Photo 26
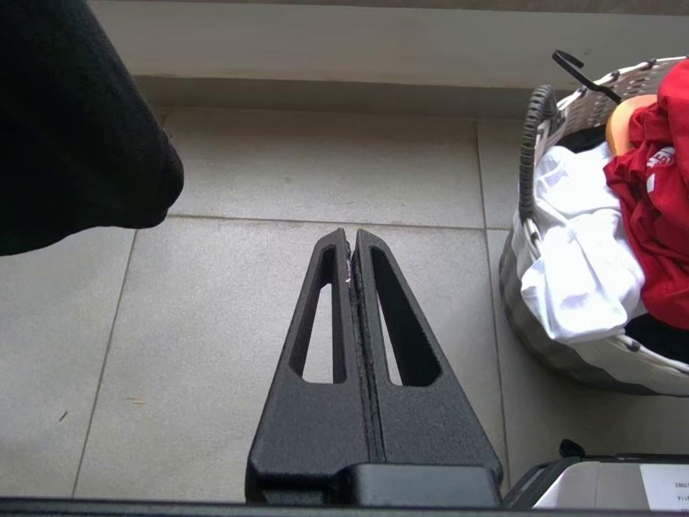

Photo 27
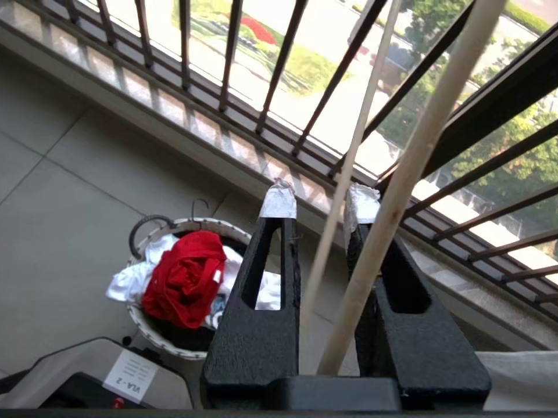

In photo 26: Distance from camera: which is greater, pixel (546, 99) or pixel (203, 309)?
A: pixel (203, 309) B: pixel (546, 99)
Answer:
A
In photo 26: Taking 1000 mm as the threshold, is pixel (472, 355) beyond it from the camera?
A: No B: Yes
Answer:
A
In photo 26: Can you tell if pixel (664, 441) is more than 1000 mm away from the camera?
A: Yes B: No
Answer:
B
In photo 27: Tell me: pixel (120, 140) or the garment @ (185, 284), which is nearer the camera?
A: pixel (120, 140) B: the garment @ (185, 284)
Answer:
B
